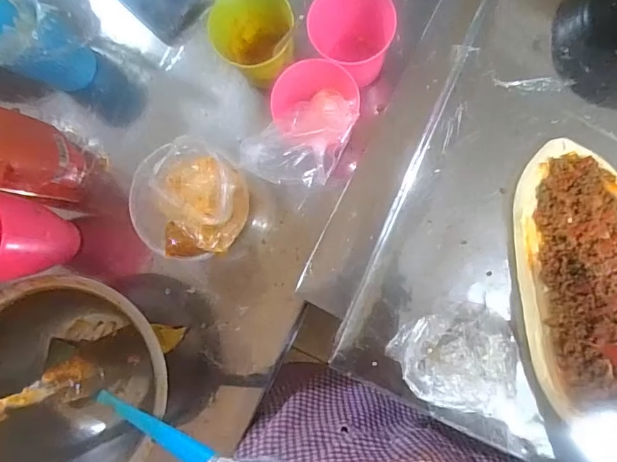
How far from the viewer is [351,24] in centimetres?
46.5

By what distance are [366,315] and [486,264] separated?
0.109 m

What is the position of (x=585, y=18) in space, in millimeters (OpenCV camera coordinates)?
(253, -195, 412)

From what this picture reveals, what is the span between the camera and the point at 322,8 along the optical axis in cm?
44.6

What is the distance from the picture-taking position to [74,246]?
0.495 metres

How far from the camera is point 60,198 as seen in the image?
480mm

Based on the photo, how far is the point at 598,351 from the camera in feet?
1.128

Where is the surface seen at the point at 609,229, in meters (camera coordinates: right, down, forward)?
(0.235, -0.001, 0.355)

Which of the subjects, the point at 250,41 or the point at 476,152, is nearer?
the point at 476,152

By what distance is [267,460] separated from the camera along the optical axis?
0.252 meters

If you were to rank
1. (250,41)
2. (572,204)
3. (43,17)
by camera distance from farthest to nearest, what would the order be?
(250,41), (43,17), (572,204)

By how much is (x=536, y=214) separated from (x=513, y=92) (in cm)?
10.8

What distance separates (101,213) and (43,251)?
0.108 metres

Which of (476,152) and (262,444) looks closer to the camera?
(476,152)

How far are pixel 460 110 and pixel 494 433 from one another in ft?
0.879

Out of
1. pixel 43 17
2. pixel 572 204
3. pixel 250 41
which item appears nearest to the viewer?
pixel 572 204

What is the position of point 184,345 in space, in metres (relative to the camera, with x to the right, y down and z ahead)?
(-0.152, 0.140, 0.580)

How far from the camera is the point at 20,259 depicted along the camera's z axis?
16.11 inches

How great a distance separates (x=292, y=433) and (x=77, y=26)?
0.437 meters

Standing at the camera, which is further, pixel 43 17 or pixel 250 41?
pixel 250 41

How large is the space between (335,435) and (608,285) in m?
0.266

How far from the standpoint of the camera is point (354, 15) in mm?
458

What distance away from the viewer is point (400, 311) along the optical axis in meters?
0.389
